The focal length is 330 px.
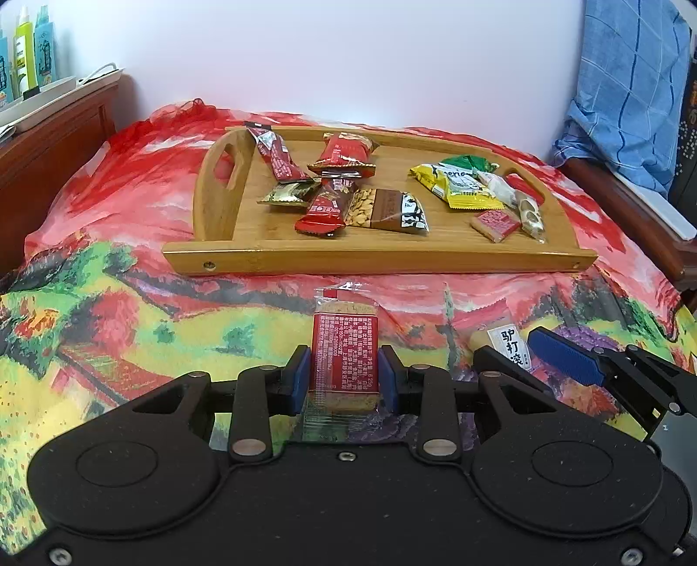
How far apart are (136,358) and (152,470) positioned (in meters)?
0.150

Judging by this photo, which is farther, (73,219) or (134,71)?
(134,71)

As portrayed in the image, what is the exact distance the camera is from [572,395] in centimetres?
17.8

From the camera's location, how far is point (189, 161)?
34.8cm

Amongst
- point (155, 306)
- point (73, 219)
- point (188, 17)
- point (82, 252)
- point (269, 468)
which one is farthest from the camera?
point (188, 17)

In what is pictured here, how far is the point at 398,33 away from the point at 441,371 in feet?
1.987

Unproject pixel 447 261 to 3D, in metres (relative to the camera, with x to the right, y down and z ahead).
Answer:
(0.074, -0.010, 0.231)

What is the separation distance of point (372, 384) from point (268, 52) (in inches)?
23.06

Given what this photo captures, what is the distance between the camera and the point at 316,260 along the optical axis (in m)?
0.213

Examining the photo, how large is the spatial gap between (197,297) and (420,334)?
149mm

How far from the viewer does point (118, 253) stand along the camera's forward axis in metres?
0.225

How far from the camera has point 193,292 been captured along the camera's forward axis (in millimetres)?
203

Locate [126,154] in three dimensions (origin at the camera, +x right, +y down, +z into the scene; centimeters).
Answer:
(-32.8, -17.9, 38.1)

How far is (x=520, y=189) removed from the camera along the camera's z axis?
351mm

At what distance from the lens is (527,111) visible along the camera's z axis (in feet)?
1.898

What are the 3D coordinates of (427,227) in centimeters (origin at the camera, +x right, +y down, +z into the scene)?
(6.5, -3.9, 25.6)

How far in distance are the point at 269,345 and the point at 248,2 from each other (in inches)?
22.79

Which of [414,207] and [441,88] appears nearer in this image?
[414,207]

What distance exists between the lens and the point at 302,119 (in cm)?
53.1

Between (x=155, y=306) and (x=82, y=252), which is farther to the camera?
(x=82, y=252)

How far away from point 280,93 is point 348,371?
56.5 centimetres

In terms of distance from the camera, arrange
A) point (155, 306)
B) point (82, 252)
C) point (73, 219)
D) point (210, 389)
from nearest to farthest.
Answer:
point (210, 389), point (155, 306), point (82, 252), point (73, 219)

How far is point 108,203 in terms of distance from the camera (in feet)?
0.918
